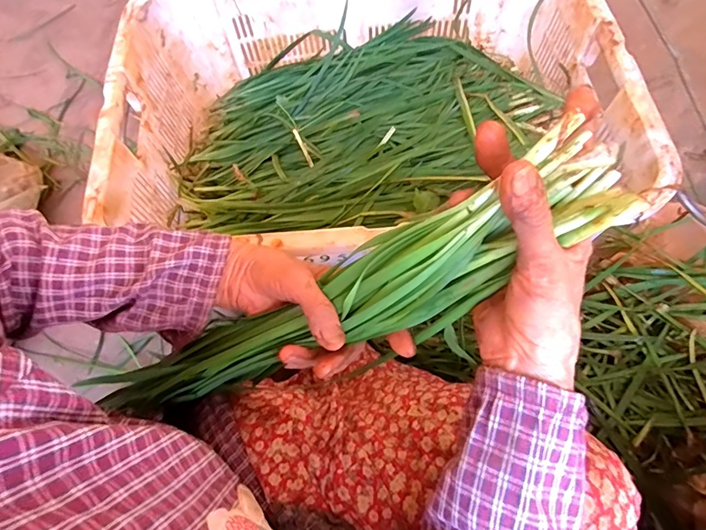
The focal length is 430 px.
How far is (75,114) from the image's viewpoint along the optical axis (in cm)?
108.1

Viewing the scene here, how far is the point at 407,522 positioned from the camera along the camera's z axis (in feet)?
1.057

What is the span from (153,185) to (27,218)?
0.324 meters

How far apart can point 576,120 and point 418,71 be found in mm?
549

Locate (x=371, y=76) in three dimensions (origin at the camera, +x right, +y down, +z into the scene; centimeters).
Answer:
(2.9, -29.9, 68.1)

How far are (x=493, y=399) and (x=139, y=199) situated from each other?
20.63 inches

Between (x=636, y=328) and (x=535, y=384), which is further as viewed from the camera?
(x=636, y=328)

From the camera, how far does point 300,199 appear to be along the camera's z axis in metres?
0.591

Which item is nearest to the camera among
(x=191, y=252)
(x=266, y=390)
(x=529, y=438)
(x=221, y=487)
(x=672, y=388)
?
(x=529, y=438)

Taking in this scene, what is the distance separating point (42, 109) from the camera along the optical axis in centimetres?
111.6

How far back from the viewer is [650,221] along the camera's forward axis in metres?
0.814

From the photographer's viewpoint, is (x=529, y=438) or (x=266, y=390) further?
(x=266, y=390)

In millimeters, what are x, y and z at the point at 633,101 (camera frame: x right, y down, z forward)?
(343, -200, 524)

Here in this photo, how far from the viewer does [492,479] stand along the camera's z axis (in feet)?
0.734

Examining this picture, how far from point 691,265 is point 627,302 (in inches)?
4.94

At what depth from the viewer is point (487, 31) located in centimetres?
76.6

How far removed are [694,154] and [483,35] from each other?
57.6cm

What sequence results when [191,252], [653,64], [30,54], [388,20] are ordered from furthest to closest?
[30,54], [653,64], [388,20], [191,252]

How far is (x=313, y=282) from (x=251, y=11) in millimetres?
601

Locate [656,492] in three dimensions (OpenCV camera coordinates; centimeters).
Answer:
(44.6, 33.5, 63.2)

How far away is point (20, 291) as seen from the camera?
31.2 cm

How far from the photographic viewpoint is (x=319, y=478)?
0.342m

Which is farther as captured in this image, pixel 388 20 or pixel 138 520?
pixel 388 20
